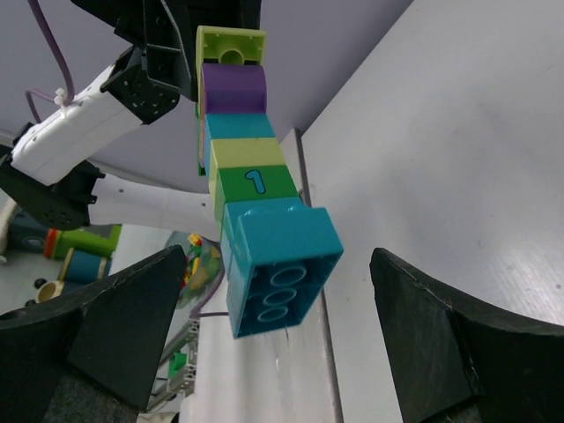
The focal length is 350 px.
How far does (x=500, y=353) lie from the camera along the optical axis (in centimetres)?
5.7

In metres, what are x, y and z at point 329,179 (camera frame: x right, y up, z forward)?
(0.070, 0.053, 0.611)

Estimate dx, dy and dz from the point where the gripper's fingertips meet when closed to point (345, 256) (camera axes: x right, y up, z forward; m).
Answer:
(0.088, -0.049, 0.358)

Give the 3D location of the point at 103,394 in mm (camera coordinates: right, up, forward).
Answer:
(-47, -47, 86)

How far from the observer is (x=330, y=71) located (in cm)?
69.7

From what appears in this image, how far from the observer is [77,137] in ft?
1.282

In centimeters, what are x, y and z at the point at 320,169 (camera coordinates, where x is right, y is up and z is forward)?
(5.8, 7.5, 65.1)

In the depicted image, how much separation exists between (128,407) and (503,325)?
0.100 meters

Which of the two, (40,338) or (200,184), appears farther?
(200,184)

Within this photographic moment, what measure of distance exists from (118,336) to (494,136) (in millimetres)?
389

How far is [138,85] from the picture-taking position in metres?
0.339

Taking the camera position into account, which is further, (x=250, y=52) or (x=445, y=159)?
(x=445, y=159)

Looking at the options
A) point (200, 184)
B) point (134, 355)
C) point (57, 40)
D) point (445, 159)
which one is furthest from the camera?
point (200, 184)

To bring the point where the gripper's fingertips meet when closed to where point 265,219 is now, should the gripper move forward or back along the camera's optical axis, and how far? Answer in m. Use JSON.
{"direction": "back", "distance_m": 0.029}

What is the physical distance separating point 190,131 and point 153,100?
42.3cm

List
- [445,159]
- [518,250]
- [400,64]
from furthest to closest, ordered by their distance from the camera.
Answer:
1. [400,64]
2. [445,159]
3. [518,250]

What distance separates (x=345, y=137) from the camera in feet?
1.993

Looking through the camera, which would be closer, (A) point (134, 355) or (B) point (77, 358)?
(B) point (77, 358)

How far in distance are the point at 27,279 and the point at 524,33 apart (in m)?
2.634

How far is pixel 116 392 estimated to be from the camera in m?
0.092

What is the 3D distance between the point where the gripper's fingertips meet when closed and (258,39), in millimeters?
106

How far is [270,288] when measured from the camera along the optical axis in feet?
0.413

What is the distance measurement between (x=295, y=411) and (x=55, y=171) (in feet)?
1.483

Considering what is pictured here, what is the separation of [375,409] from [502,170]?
286 mm

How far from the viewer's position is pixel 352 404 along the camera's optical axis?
408mm

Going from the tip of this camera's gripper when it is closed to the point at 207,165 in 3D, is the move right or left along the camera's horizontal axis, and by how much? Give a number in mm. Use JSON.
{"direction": "left", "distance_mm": 37}

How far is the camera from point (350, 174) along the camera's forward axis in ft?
1.841
